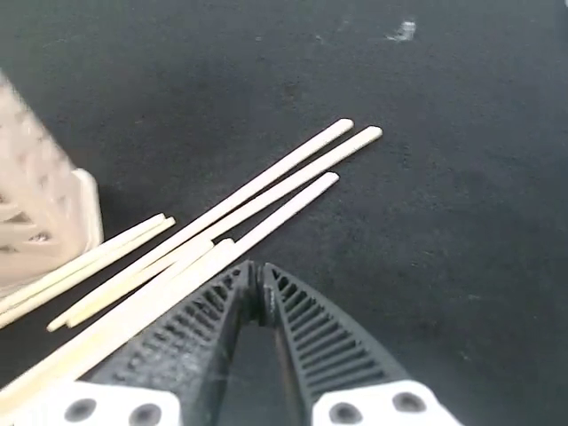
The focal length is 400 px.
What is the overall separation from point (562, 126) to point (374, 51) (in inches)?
4.46

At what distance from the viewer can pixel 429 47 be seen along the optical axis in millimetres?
252

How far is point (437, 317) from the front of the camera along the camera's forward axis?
176 millimetres

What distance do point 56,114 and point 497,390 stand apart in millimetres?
288

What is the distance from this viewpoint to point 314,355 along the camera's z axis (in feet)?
0.303

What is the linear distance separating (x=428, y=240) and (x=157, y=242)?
13.4 centimetres

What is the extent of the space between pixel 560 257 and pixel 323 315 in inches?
5.37

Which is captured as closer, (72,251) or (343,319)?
(343,319)

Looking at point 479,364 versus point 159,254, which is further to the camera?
point 159,254

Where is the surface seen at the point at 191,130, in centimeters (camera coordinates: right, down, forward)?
(-5.3, -4.6, 24.4)

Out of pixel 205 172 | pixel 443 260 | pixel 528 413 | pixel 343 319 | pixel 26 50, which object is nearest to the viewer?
pixel 343 319

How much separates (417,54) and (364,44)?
0.111 ft

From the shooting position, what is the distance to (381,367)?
0.087 meters

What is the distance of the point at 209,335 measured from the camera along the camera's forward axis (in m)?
0.098

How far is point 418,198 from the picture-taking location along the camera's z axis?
20.3 centimetres

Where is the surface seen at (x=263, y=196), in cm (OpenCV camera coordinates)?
(-0.8, -0.6, 21.3)

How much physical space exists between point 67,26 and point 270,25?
0.161m

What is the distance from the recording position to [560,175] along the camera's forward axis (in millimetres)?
199

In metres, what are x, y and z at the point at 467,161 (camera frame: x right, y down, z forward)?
(0.098, -0.024, 0.210)

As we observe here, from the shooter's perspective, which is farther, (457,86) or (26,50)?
(26,50)

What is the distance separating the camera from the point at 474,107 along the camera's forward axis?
0.739ft

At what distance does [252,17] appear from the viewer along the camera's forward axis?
0.945 ft

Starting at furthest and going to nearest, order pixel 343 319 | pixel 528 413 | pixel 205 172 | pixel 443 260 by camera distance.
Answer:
pixel 205 172
pixel 443 260
pixel 528 413
pixel 343 319
